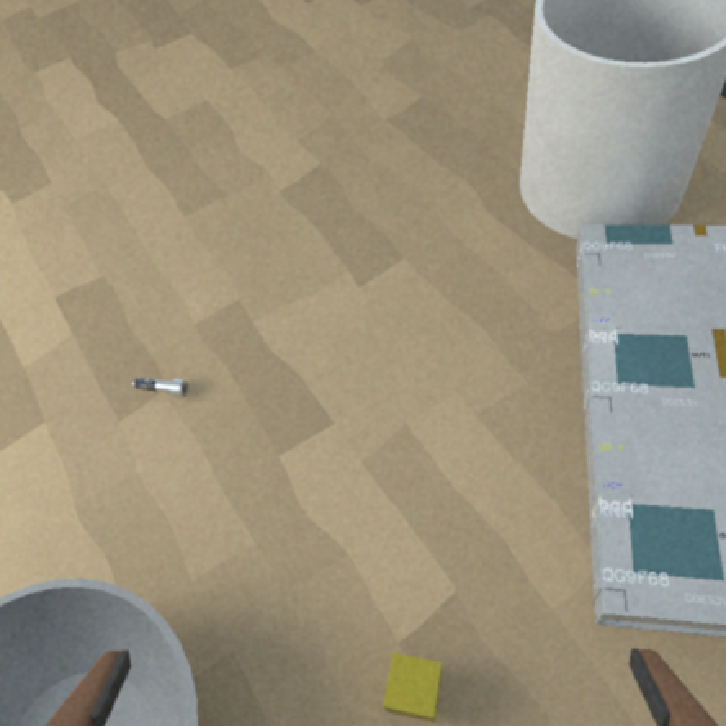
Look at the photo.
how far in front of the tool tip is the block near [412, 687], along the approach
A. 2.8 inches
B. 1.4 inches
A

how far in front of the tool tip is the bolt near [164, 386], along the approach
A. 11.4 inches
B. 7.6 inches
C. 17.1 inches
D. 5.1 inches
B

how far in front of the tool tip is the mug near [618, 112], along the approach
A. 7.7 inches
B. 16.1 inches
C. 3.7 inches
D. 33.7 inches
A

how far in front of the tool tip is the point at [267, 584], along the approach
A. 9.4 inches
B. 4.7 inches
B

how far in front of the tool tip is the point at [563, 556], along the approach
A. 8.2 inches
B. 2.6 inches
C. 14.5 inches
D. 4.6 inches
D

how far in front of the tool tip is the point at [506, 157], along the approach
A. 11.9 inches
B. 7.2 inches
A

